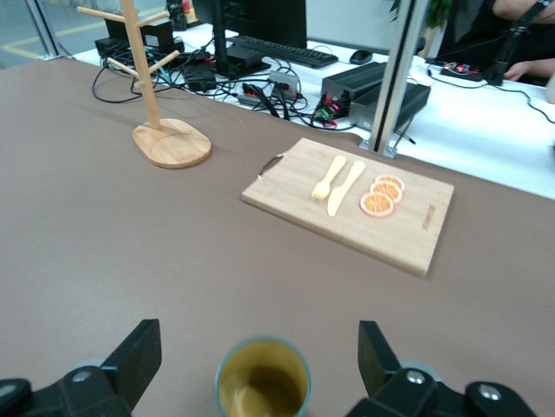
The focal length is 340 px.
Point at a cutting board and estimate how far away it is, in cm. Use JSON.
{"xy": [401, 239], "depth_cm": 53.2}
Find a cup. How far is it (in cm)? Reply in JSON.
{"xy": [263, 377], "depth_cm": 35.7}
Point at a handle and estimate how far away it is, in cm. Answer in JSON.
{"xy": [340, 160], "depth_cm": 68.3}
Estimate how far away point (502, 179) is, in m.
0.70
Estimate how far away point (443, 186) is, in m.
0.64
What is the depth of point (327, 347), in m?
0.41
